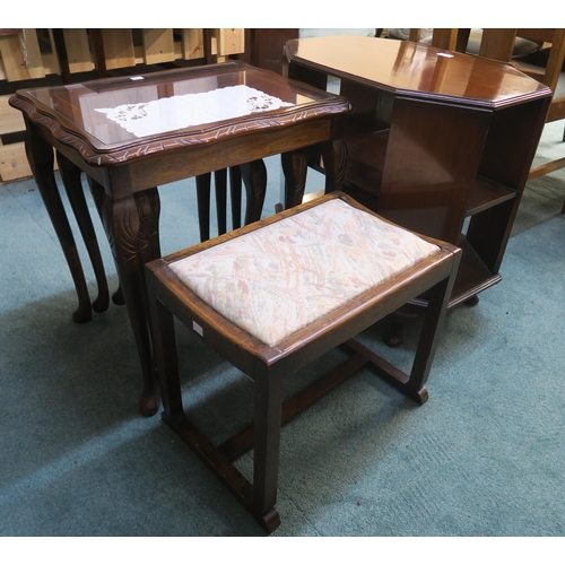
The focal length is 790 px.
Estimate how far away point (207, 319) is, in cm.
116.9
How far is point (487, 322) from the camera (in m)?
1.729
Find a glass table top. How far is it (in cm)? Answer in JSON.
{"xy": [171, 103], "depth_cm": 141.0}
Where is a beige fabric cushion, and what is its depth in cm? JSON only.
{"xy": [298, 267], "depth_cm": 124.3}
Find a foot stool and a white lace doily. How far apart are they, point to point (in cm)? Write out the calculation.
Foot stool: pixel (292, 318), depth ≈ 115.3 cm
White lace doily: pixel (192, 110), depth ≈ 138.1 cm
Offset across the image ≈ 39.2 cm
Depth offset = 138.1 − 115.3 = 22.8 cm
Total distance = √(offset across the image² + depth offset²) = √(39.2² + 22.8²) = 45.3 cm
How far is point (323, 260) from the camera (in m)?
1.263
